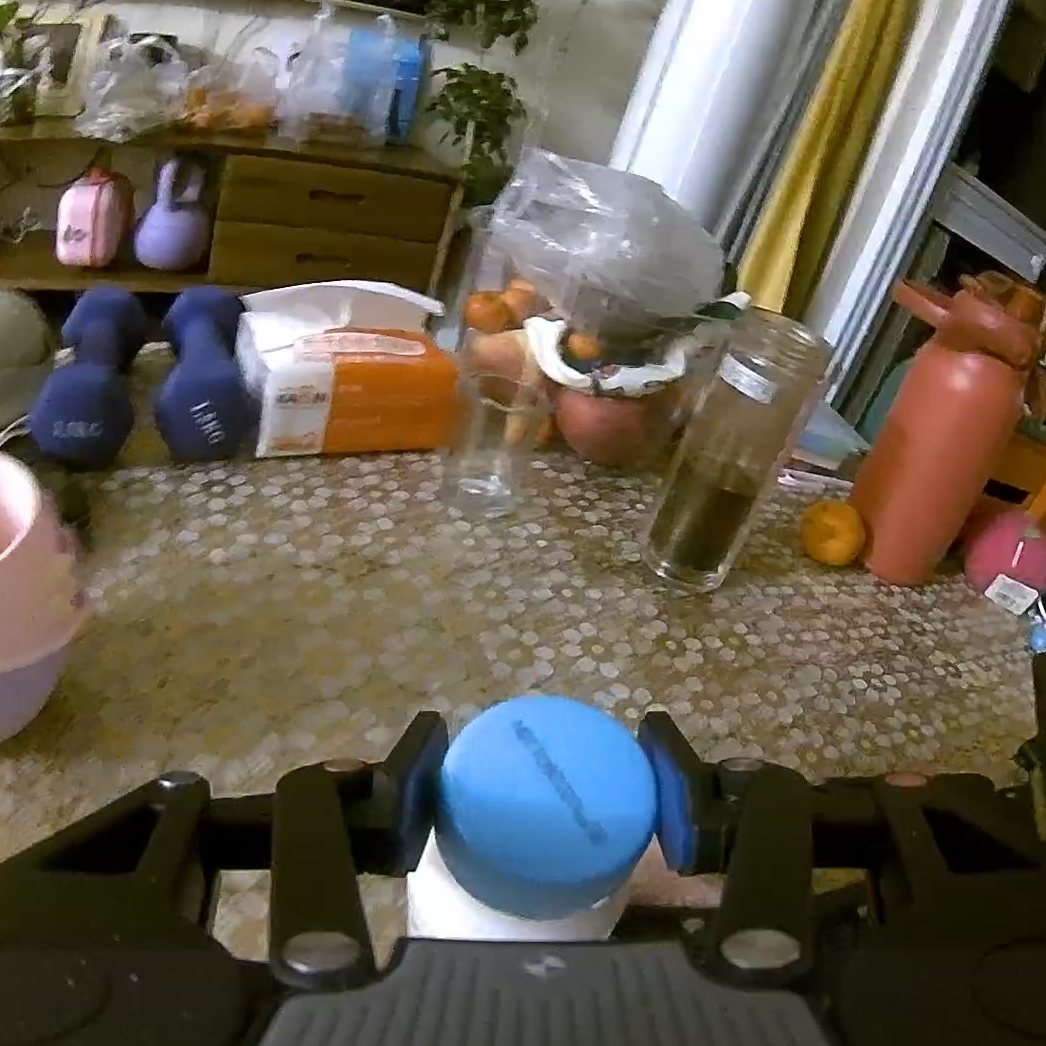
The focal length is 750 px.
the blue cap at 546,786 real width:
4 centimeters.
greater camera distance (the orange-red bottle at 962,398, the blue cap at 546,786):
The orange-red bottle.
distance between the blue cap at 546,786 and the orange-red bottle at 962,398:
52 centimeters.
